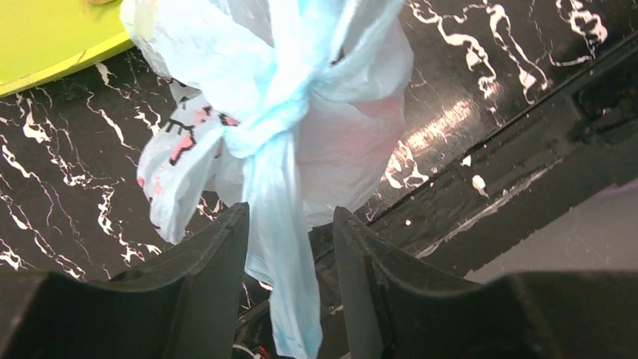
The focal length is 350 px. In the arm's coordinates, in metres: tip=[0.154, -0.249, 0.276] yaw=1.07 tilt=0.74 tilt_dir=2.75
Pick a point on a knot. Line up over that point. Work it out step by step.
Knot: pixel (247, 136)
Spot straight below the gripper: (291, 207)
Error right in the picture ≈ -0.021 m
Error up in the picture ≈ 0.032 m
Picture right, in the arm's axes = (cos(yaw), sin(yaw)) = (cos(1.07), sin(1.07)) = (0.480, 0.877)
Picture up, in the arm's axes = (-sin(yaw), cos(yaw)) = (-0.877, 0.480)
Move = error right × picture right + error up × picture up = -0.021 × (0.480, 0.877) + 0.032 × (-0.877, 0.480) = (-0.038, -0.003) m
New position = tip + move = (0.154, -0.249) + (-0.038, -0.003) = (0.116, -0.252) m
Distance to move = √((-0.038)² + (-0.003)²) = 0.038 m
Already lined up (within 0.02 m)? 0.038 ≥ 0.02, so no
